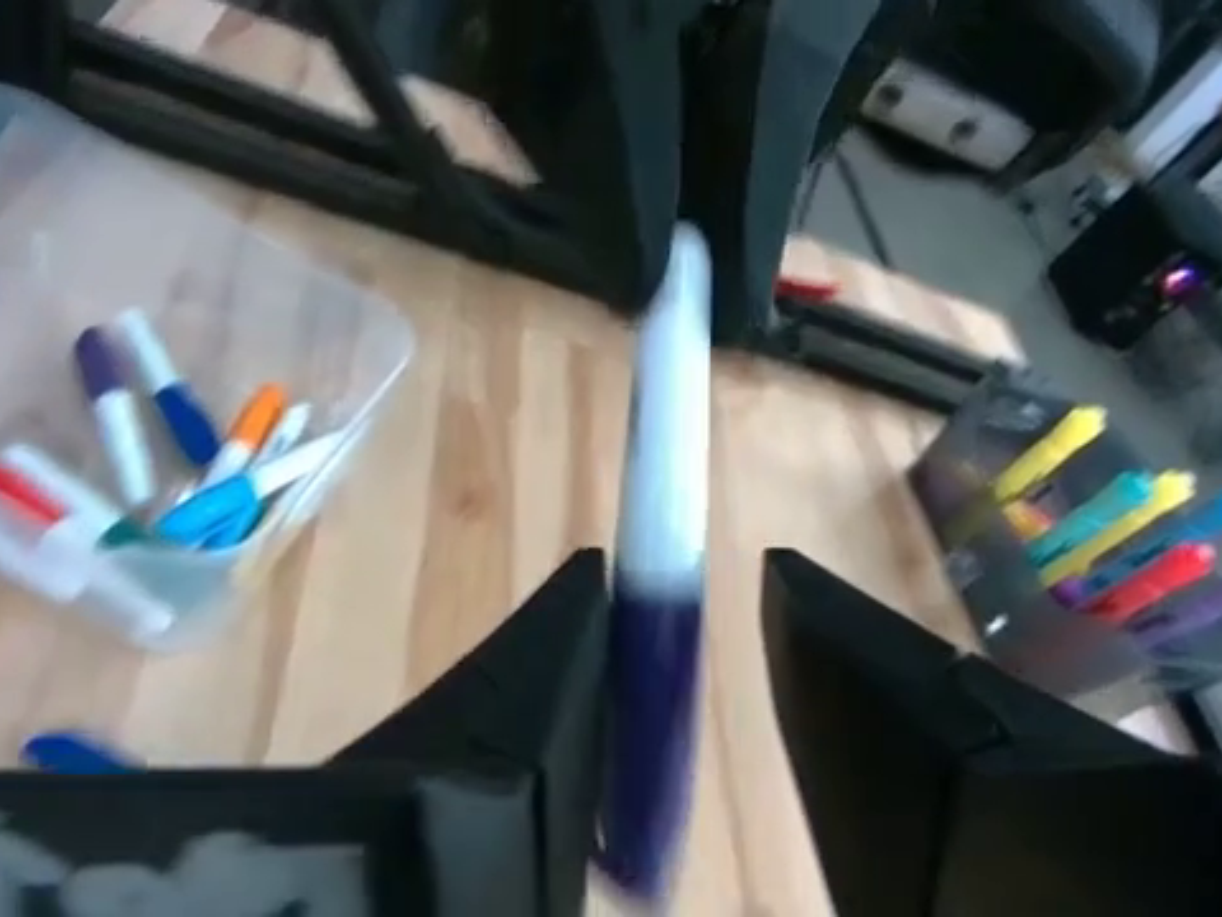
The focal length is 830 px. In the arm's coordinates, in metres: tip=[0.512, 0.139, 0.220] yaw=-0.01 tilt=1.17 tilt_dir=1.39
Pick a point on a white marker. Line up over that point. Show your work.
White marker: pixel (668, 436)
Going straight down, the gripper lands: below the image
Error right in the image ≈ -0.012 m
Error up in the image ≈ 0.009 m
Image right, in the arm's axes = (cos(yaw), sin(yaw)) = (cos(-0.01), sin(-0.01)) = (1.000, -0.010)
Image up, in the arm's axes = (-sin(yaw), cos(yaw)) = (0.010, 1.000)
Move = error right × image right + error up × image up = -0.012 × (1.000, -0.010) + 0.009 × (0.010, 1.000) = (-0.012, 0.009) m
Goal = tip + move = (0.512, 0.139) + (-0.012, 0.009) = (0.500, 0.148) m
Distance to move = √((-0.012)² + 0.009²) = 0.015 m
Already lined up (within 0.02 m)? 0.015 < 0.02, so yes
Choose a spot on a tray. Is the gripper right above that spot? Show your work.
Tray: pixel (365, 322)
Going straight down, the gripper lands: below the image
Error right in the image ≈ -0.071 m
Error up in the image ≈ 0.287 m
Image right, in the arm's axes = (cos(yaw), sin(yaw)) = (cos(-0.01), sin(-0.01)) = (1.000, -0.010)
Image up, in the arm's axes = (-sin(yaw), cos(yaw)) = (0.010, 1.000)
Move = error right × image right + error up × image up = -0.071 × (1.000, -0.010) + 0.287 × (0.010, 1.000) = (-0.068, 0.288) m
Goal = tip + move = (0.512, 0.139) + (-0.068, 0.288) = (0.444, 0.427) m
Distance to move = √((-0.068)² + 0.288²) = 0.296 m
Lined up (within 0.02 m)? 0.296 ≥ 0.02, so no
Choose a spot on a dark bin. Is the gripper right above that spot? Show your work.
Dark bin: pixel (1011, 551)
Going straight down, the gripper lands: below the image
Error right in the image ≈ 0.305 m
Error up in the image ≈ 0.230 m
Image right, in the arm's axes = (cos(yaw), sin(yaw)) = (cos(-0.01), sin(-0.01)) = (1.000, -0.010)
Image up, in the arm's axes = (-sin(yaw), cos(yaw)) = (0.010, 1.000)
Move = error right × image right + error up × image up = 0.305 × (1.000, -0.010) + 0.230 × (0.010, 1.000) = (0.307, 0.227) m
Goal = tip + move = (0.512, 0.139) + (0.307, 0.227) = (0.819, 0.366) m
Distance to move = √(0.307² + 0.227²) = 0.382 m
Lined up (within 0.02 m)? 0.382 ≥ 0.02, so no
